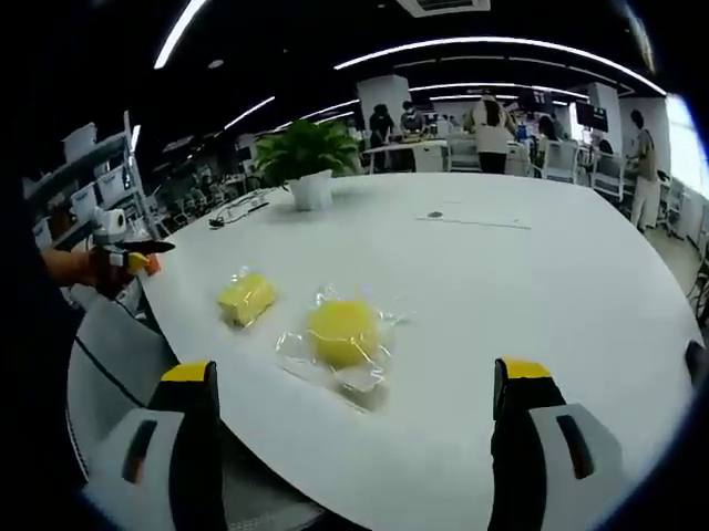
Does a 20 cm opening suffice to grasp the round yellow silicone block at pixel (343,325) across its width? Yes.
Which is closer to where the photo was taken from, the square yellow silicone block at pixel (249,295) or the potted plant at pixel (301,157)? Checking the square yellow silicone block at pixel (249,295) against the potted plant at pixel (301,157), the one with less depth is the square yellow silicone block.
